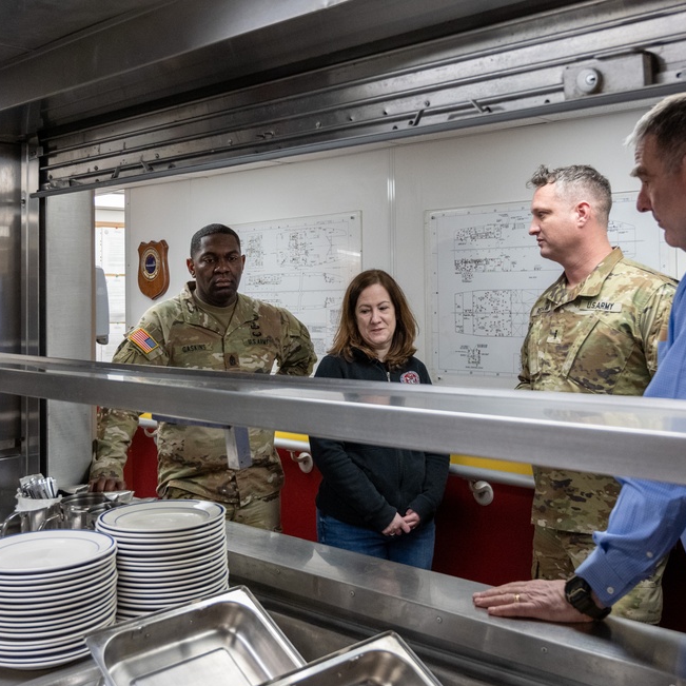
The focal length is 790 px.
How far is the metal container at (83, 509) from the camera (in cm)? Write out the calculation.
Edge pixels: (39, 530), (117, 501)
Actual span ≈ 18.5 cm
Span in the image = √((117 - 39)² + (530 - 501)²) = 83 px
Distance = focal length · actual span / span in the image = 790 · 18.5 / 83 = 176.1 cm
